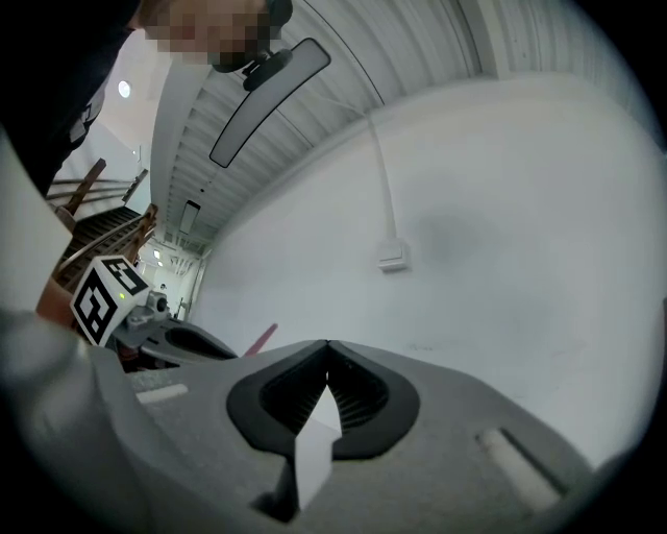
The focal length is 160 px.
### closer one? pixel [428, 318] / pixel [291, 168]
pixel [428, 318]

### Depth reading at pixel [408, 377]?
It's about 5.4 cm away.

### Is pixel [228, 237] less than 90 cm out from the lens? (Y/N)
N

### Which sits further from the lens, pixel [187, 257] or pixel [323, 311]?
It's pixel [187, 257].

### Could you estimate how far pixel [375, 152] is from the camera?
It's roughly 70.2 cm from the lens.

